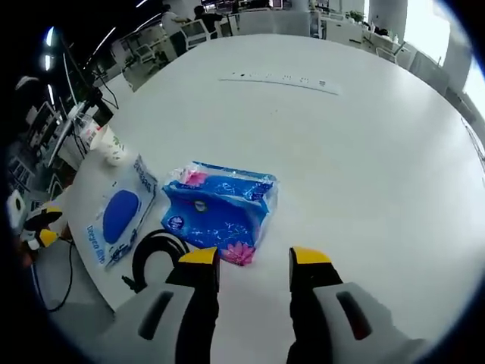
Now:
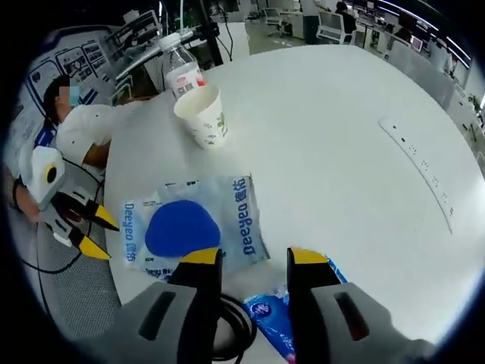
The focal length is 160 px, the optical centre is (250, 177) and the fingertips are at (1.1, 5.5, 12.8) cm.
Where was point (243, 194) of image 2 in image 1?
[139, 166]
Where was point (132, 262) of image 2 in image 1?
[104, 263]
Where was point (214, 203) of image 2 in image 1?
[129, 183]
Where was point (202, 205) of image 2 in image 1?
[125, 189]
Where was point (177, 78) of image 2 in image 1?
[86, 132]
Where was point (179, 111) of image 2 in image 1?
[93, 147]
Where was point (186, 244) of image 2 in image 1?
[124, 216]
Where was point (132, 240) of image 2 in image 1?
[99, 247]
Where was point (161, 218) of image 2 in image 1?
[107, 214]
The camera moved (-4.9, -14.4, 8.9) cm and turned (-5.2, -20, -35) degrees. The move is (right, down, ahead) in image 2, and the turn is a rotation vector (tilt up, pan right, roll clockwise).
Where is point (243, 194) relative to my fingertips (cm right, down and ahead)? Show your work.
In image 1: (139, 166)
Lens distortion: too large to triangulate
Estimated depth ~ 18.1 cm
Right of the camera = (x - centre x) * depth / focal length = (243 - 250) * 18.1 / 160 = -0.8 cm
Down from the camera = (y - centre y) * depth / focal length = (194 - 177) * 18.1 / 160 = 1.9 cm
From the fingertips = (right, down, depth) - fingertips = (-0.8, 1.9, 18.1) - (1.1, 5.5, 12.8) = (-1.9, -3.6, 5.3) cm
Between the fingers? no
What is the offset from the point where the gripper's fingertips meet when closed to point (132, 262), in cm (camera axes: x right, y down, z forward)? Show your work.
In image 1: (104, 263)
Lens distortion: too large to triangulate
Estimated depth ~ 15.6 cm
Right of the camera ~ -16.7 cm
Down from the camera ~ 12.1 cm
From the fingertips = (right, down, depth) - fingertips = (-16.7, 12.1, 15.6) - (1.1, 5.5, 12.8) = (-17.8, 6.6, 2.8) cm
Between the fingers? no
